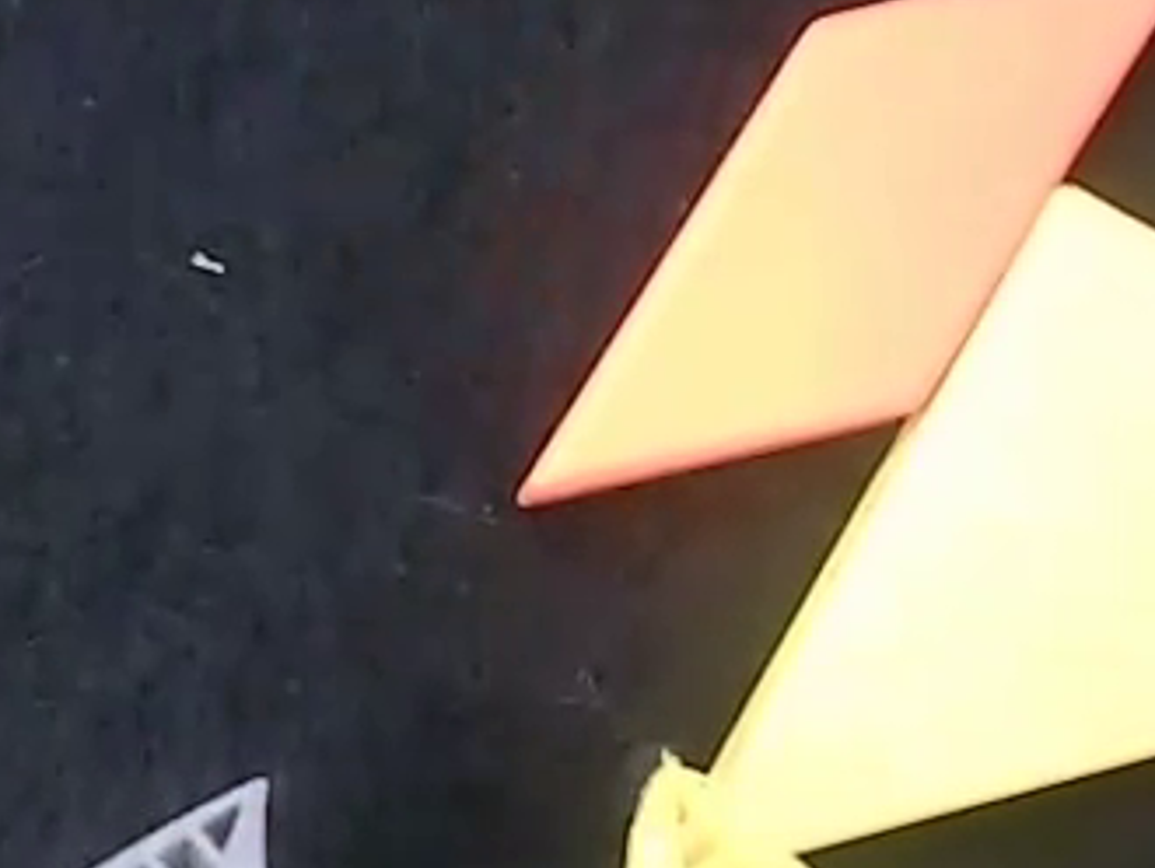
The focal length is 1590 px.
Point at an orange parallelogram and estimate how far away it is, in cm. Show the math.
Pixel: (848, 243)
Opposite edges: (737, 144), (984, 297)
Size in the image = √((984 − 737)² + (297 − 144)²) = 291 px
Physical size ≈ 2.5 cm
Distance from the camera = focal length × physical size ÷ size in the image = 1590 × 2.5 ÷ 291 = 13.7 cm
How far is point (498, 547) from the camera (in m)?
0.142
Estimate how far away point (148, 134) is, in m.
0.144
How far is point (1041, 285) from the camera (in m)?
0.137
